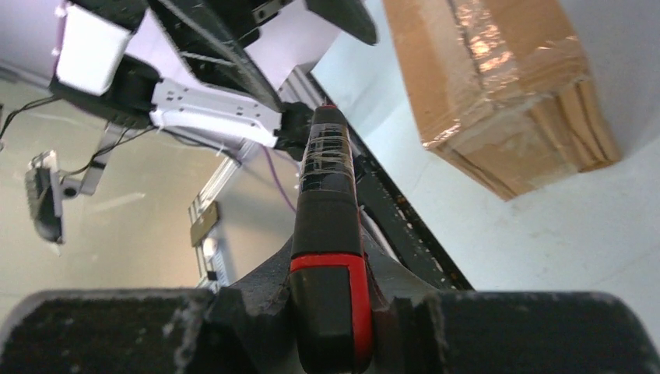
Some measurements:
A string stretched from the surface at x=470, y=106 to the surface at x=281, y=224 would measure 542 mm.
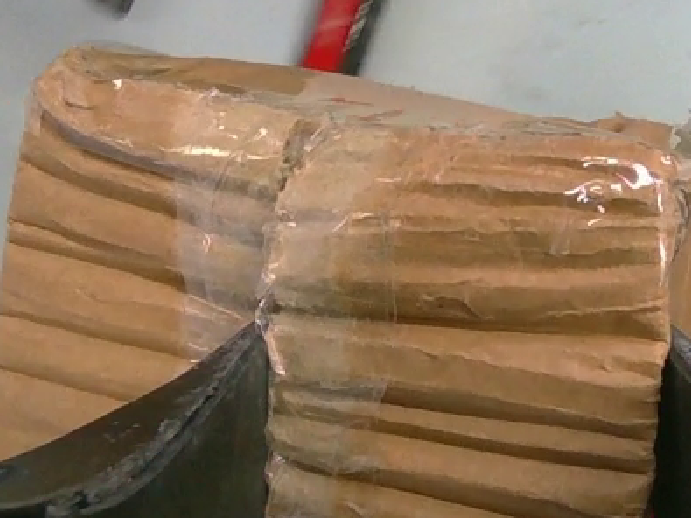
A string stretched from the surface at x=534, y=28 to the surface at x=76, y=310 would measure 269 mm.
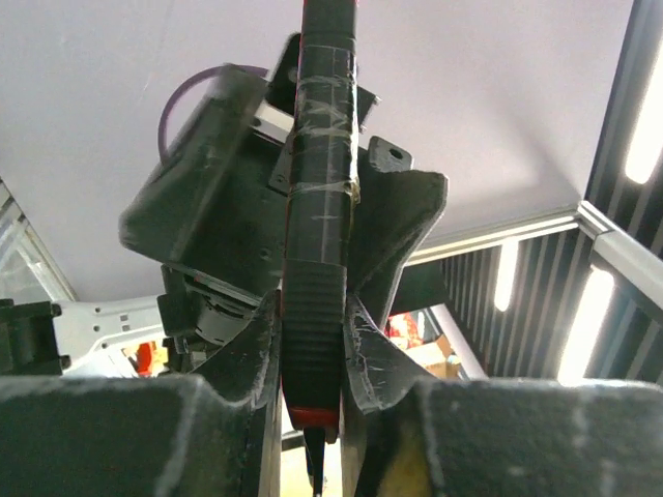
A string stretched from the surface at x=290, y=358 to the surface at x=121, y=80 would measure 569 mm.
